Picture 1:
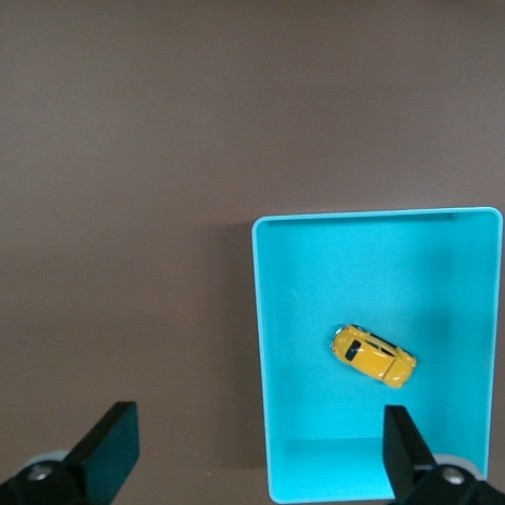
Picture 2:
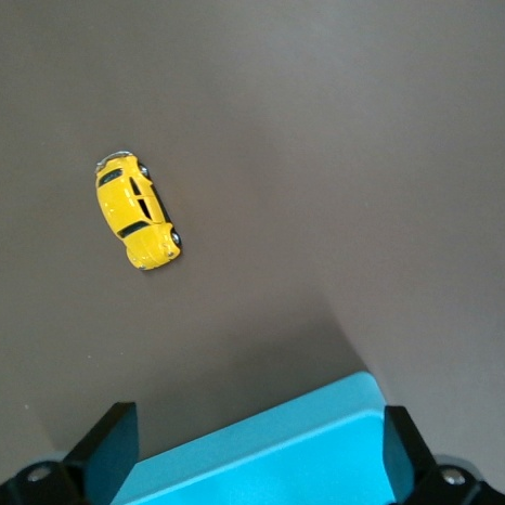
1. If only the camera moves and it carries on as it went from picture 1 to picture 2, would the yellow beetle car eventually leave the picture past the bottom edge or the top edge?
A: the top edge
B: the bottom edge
A
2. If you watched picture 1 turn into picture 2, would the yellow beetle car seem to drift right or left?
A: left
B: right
A
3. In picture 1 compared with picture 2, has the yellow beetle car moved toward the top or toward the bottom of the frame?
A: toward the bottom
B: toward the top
A
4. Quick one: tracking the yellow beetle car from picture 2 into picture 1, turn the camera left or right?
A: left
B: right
B
